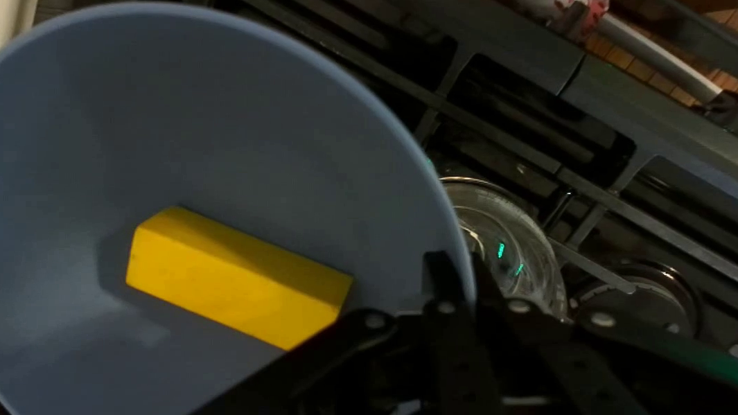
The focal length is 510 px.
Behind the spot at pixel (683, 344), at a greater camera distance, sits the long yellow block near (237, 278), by 97 millimetres.
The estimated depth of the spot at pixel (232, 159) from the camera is 209 millimetres.
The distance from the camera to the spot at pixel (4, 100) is 153 millimetres.
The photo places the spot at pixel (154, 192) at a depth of 219 millimetres.
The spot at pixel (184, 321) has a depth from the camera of 230 millimetres.
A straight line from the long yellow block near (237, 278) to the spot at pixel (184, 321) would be 44 millimetres long.
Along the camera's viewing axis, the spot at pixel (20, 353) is 191 millimetres out.
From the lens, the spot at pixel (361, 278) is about 223 millimetres away.
